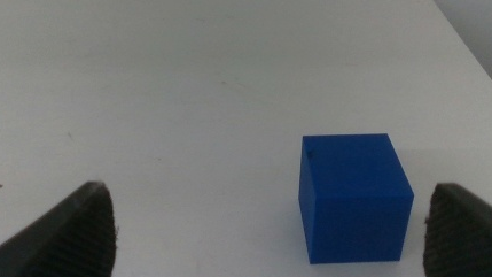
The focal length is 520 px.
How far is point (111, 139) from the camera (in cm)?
38.0
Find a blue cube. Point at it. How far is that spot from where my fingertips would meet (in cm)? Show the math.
Where the fingertips would meet: at (269, 220), depth ≈ 11.9 cm
Blue cube: at (356, 193), depth ≈ 25.6 cm
Ahead = object depth − fingertip depth = 25.6 − 11.9 = 13.7 cm
Right of the fingertips ≈ 5.1 cm
Down from the fingertips ≈ 2.3 cm
Distance = √(ahead² + right² + down²) = √(13.7² + 5.1² + 2.3²) = 14.8 cm
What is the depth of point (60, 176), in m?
0.347
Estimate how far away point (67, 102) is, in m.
0.422
